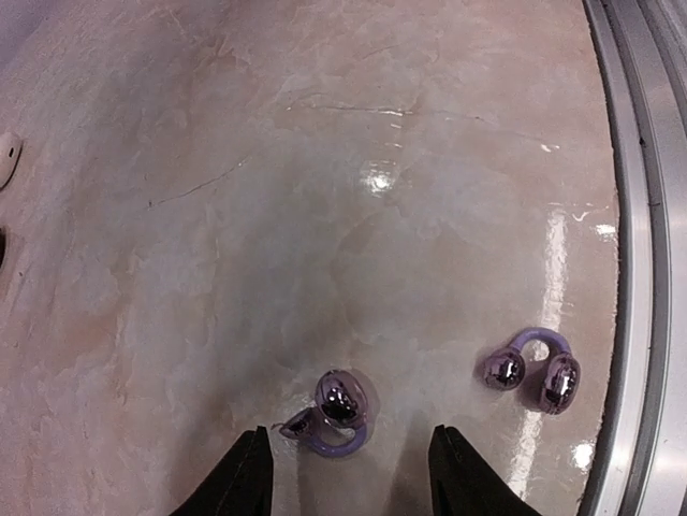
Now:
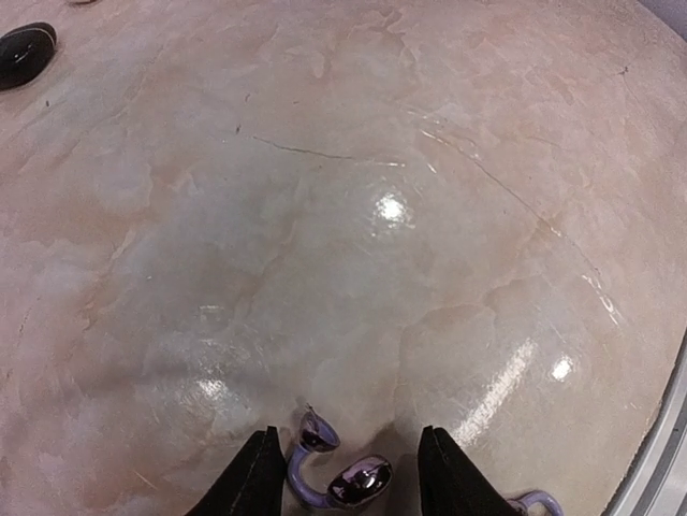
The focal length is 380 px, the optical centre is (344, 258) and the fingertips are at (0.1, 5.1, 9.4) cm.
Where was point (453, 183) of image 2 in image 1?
[316, 134]
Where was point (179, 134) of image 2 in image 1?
[115, 233]
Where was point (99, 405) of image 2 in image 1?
[156, 452]
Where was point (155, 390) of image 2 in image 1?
[185, 415]
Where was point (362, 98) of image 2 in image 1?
[221, 120]
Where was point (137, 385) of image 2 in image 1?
[173, 419]
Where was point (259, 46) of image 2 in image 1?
[136, 134]
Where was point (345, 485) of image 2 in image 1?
[328, 408]
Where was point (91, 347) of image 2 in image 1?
[133, 413]
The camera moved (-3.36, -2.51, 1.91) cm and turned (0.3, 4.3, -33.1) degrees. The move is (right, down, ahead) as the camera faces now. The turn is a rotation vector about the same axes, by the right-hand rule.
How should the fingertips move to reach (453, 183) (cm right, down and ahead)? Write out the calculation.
Match in image 1: (316, 134)
Lens distortion: small
Corrected for the turn = (316, 134) rotated by (-0.3, -4.3, 33.1) degrees = (361, 133)
Shift in x = 361 − 453 = -92 px
Pixels from centre = 361 − 344 = 17 px
Depth = (focal length × move right − pixels from centre × move ahead) ÷ shift = (380 × (-3.36) − 17 × 1.91) ÷ (-92) = (-1276.8 − 32.47) ÷ (-92) = -1309.27 ÷ (-92) = 14.2 cm
Right of the camera ≈ 4.2 cm
Down from the camera ≈ -2.9 cm
Offset = (right, down, depth) − fingertips = (4.2, -2.9, 14.2) − (0.1, 5.1, 9.4) = (4.1, -8.0, 4.8) cm
If I closed now, would that point be between the fingertips? no
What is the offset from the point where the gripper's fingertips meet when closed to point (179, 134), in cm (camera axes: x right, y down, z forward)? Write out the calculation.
Match in image 1: (115, 233)
Lens distortion: too large to triangulate
Depth ≈ 13.6 cm
Right of the camera ≈ -6.6 cm
Down from the camera ≈ -4.9 cm
Offset = (right, down, depth) − fingertips = (-6.6, -4.9, 13.6) − (0.1, 5.1, 9.4) = (-6.7, -10.0, 4.2) cm
If I closed now, would that point be between the fingertips? no
